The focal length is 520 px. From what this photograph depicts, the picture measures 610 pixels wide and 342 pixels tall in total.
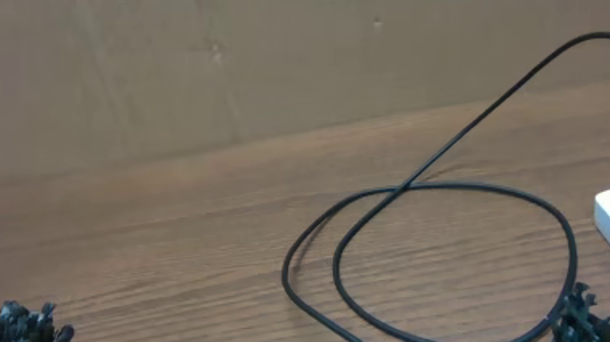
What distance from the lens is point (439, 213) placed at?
434mm

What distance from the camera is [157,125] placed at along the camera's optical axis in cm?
66.3

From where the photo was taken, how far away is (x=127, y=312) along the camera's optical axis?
0.417 m

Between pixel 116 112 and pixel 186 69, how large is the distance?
4.51 inches

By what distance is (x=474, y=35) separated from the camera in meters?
0.577

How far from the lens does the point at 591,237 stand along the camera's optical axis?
36.9cm

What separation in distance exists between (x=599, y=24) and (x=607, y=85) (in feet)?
0.222

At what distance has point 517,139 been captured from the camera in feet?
1.672

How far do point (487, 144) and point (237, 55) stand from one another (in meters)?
0.299

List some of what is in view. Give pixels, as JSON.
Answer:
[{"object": "cable", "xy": [441, 186]}]

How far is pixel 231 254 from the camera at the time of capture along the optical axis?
1.485 feet

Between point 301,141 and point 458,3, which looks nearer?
point 458,3

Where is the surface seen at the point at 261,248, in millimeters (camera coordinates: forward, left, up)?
(451, 37, -66)

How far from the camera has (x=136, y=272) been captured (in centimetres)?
46.1

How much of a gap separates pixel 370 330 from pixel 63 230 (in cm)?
37.8

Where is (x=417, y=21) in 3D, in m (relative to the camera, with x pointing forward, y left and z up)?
(0.575, -0.126, 0.168)

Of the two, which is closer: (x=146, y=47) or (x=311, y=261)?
(x=311, y=261)
